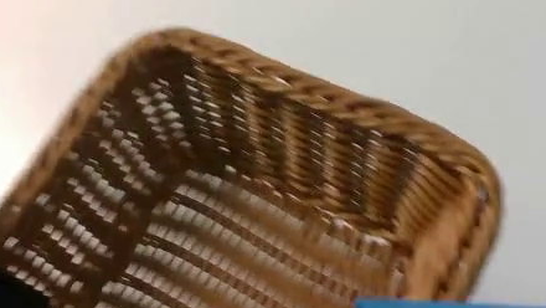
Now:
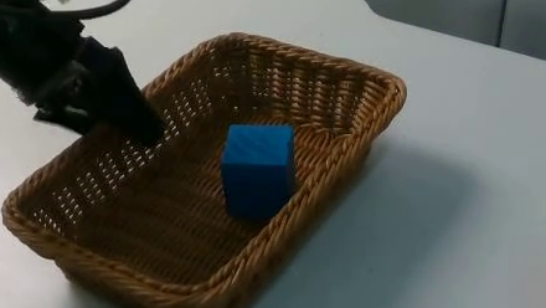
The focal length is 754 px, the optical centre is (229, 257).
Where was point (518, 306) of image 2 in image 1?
out of view
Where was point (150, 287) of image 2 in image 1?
out of view
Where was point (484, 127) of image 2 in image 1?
out of view
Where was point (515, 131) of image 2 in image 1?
out of view
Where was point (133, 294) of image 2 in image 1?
out of view
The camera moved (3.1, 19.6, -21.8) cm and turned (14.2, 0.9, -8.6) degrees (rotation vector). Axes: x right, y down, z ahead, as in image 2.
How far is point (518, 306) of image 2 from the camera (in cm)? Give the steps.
Match in image 1: out of view, so can't triangulate
Depth by eye ≈ 52.2 cm
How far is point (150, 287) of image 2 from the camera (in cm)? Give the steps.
Match in image 1: out of view, so can't triangulate
Depth by eye ≈ 47.2 cm
